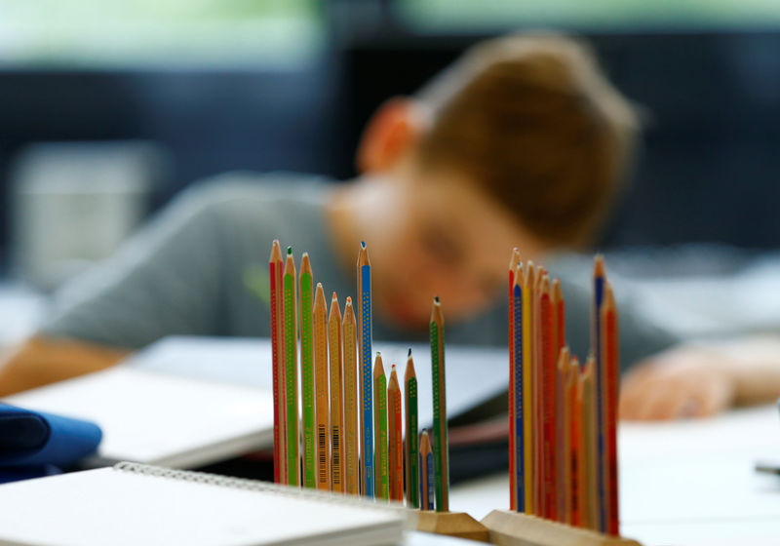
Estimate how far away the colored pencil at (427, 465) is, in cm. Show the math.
Opposite edges: (426, 429), (427, 510)
Physical size across the view ≈ 4.5 cm
Apparent size = √((427 - 426)² + (510 - 429)²) = 81 px
Focal length ≈ 2730 px
Depth = focal length · physical size / apparent size = 2730 · 4.5 / 81 = 151.7 cm
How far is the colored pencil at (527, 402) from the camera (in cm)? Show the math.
Opposite edges: (529, 261), (526, 513)
Physical size across the view ≈ 13.7 cm
Apparent size = √((529 - 526)² + (513 - 261)²) = 252 px
Depth = focal length · physical size / apparent size = 2730 · 13.7 / 252 = 148.4 cm
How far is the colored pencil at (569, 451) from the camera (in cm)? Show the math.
Opposite edges: (570, 358), (570, 524)
Physical size across the view ≈ 8.8 cm
Apparent size = 524 - 358 = 166 px
Depth = focal length · physical size / apparent size = 2730 · 8.8 / 166 = 144.7 cm
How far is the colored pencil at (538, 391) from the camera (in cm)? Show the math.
Opposite edges: (538, 266), (536, 514)
Physical size across the view ≈ 13.4 cm
Apparent size = √((538 - 536)² + (514 - 266)²) = 248 px
Depth = focal length · physical size / apparent size = 2730 · 13.4 / 248 = 147.5 cm
